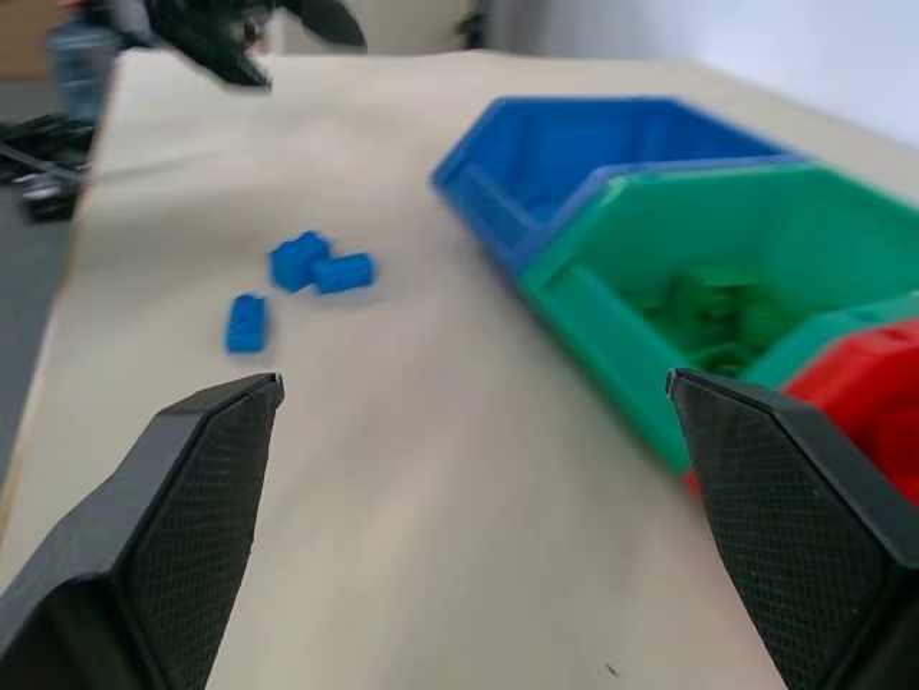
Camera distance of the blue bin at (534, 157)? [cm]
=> 35.7 centimeters.
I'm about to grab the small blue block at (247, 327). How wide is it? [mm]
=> My estimate is 17 millimeters.
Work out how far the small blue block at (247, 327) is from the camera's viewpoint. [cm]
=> Roughly 24.8 centimeters from the viewpoint.
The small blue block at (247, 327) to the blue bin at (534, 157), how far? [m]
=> Looks like 0.210 meters.
